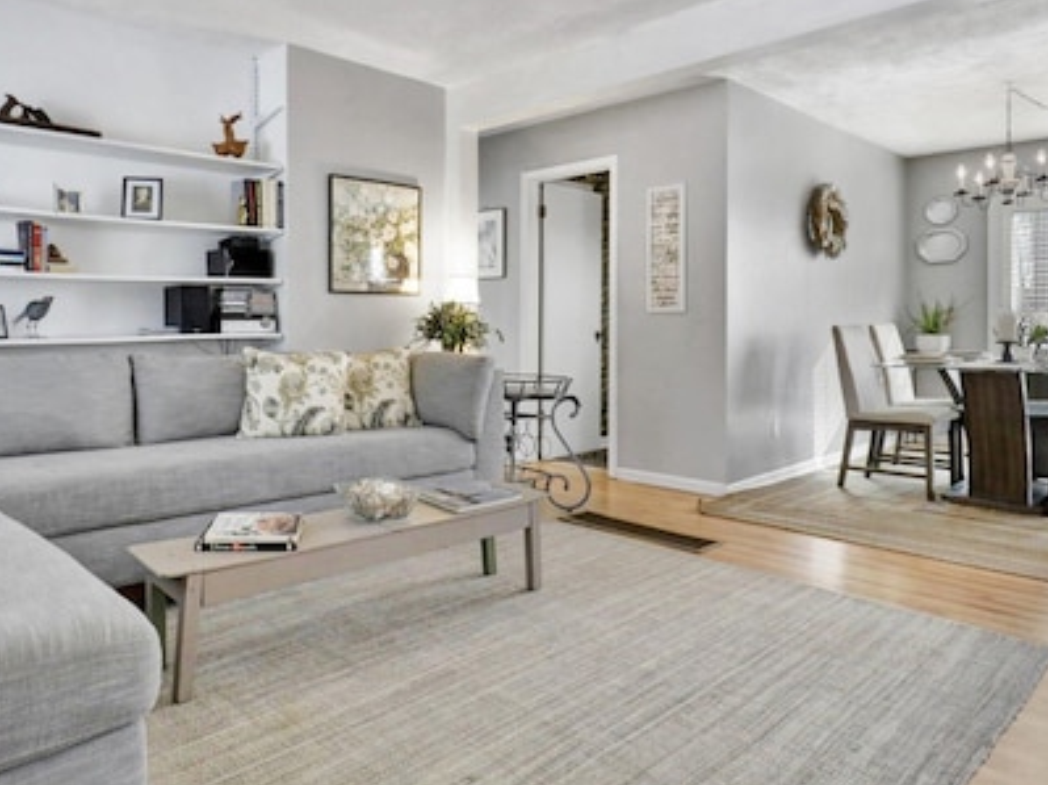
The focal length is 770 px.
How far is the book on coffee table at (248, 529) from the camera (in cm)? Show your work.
Edge pixels: (200, 533), (300, 532)
Physical span ≈ 28.8 cm
Span in pixels = sqrt((300 - 200)^2 + (533 - 532)^2) = 100 px
Distance = focal length * physical span / span in pixels = 770 * 28.8 / 100 = 221.8 cm
